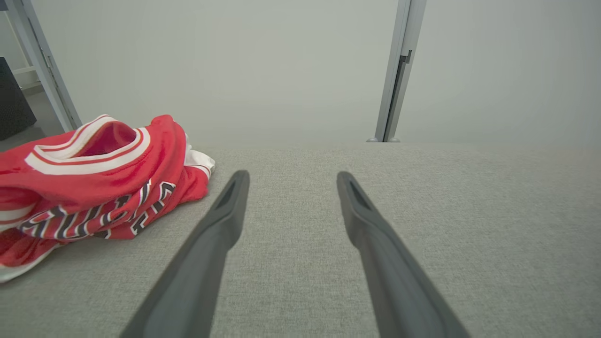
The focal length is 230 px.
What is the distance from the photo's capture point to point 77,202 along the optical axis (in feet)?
0.59

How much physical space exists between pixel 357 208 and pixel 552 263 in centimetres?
26.7

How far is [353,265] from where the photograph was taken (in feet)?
0.69

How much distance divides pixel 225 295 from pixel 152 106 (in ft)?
2.32

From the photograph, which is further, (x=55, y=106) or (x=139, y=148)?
(x=55, y=106)

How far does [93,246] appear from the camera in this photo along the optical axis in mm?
233

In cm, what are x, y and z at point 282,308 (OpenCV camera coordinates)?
(-1.3, 11.5, 18.1)

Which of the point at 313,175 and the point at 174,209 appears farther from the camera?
the point at 313,175

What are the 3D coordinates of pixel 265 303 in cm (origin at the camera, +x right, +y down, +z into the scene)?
(-2.7, 11.3, 18.5)

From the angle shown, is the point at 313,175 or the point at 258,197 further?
the point at 313,175

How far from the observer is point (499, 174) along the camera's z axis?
1.089 ft

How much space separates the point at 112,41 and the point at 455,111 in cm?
100.8

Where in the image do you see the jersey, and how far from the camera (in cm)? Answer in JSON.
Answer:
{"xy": [94, 188], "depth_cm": 19.7}

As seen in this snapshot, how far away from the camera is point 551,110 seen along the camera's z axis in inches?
26.45

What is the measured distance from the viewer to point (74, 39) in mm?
608

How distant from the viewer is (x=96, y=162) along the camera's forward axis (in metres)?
0.22

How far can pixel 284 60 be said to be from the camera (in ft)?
2.07

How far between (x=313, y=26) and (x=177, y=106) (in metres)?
0.47
